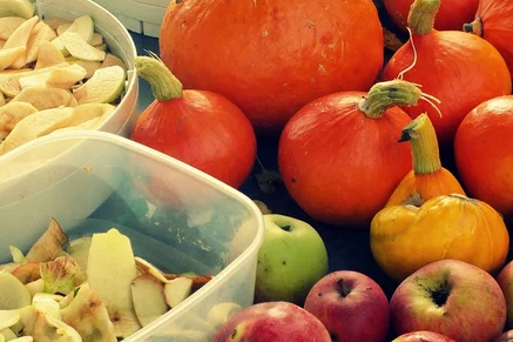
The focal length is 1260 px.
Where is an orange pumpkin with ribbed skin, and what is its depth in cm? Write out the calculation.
Location: (272, 28)
Edge pixels: (164, 17), (380, 38)
Size in the image = sqrt((380 - 164)^2 + (38 - 17)^2) = 217 px
Actual size ≈ 17.3 cm
Distance from the camera = focal length * actual size / size in the image = 1260 * 17.3 / 217 = 100.5 cm
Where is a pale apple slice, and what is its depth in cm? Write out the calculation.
Location: (114, 279)
Edge pixels: (106, 232), (125, 337)
Size in the image = sqrt((125 - 106)^2 + (337 - 232)^2) = 107 px
Actual size ≈ 7.3 cm
Distance from the camera = focal length * actual size / size in the image = 1260 * 7.3 / 107 = 86.0 cm
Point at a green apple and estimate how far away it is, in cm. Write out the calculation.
Location: (289, 260)
Edge pixels: (281, 300), (297, 219)
Size in the image = sqrt((297 - 281)^2 + (300 - 219)^2) = 83 px
Actual size ≈ 5.9 cm
Distance from the camera = focal length * actual size / size in the image = 1260 * 5.9 / 83 = 89.6 cm
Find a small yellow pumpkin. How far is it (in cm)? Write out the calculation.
Location: (438, 235)
Edge pixels: (370, 239), (506, 230)
Size in the image = sqrt((506 - 370)^2 + (239 - 230)^2) = 136 px
Actual size ≈ 9.5 cm
Distance from the camera = focal length * actual size / size in the image = 1260 * 9.5 / 136 = 88.0 cm
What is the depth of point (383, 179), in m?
0.937
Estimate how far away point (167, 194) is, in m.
0.911
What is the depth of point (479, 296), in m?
0.821
